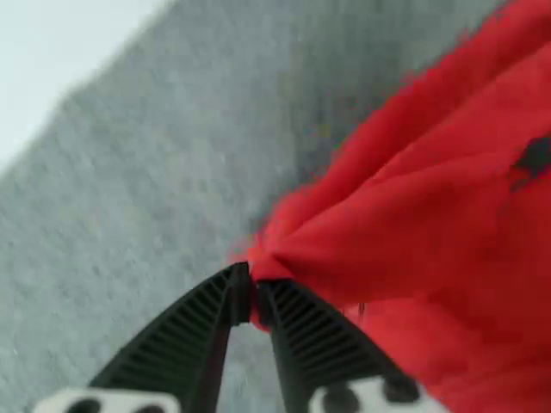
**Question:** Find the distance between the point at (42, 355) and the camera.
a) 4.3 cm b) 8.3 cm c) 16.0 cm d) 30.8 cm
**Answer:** d)

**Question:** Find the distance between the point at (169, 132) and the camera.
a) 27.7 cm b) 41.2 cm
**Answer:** a)

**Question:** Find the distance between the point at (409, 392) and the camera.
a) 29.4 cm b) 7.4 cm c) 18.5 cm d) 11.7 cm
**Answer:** b)

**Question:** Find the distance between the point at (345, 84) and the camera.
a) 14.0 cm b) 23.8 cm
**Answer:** b)

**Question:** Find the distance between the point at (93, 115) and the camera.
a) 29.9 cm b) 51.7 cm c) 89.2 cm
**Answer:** a)

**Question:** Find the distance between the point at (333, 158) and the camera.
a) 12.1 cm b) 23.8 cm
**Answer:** b)

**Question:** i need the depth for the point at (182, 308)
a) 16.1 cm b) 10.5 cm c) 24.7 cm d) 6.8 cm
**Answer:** b)

